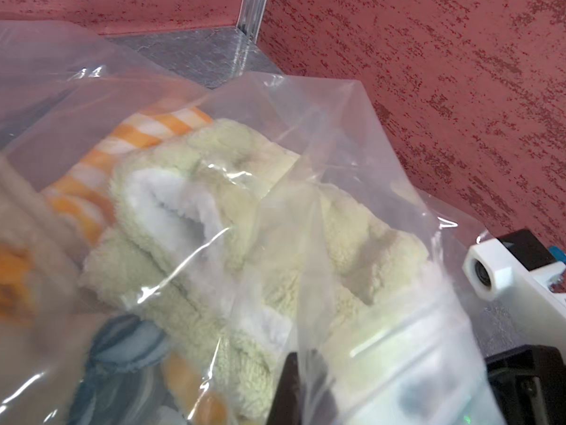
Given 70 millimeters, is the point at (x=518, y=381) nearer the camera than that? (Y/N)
N
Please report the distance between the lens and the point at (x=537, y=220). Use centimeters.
Approximately 44.5 centimeters
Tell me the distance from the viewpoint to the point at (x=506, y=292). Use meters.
Approximately 0.206 meters
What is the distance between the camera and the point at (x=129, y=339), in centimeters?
Approximately 20.3 centimeters
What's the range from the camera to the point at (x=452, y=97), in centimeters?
Approximately 45.6 centimeters
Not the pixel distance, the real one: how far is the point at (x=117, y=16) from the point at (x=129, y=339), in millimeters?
Approximately 473 millimeters
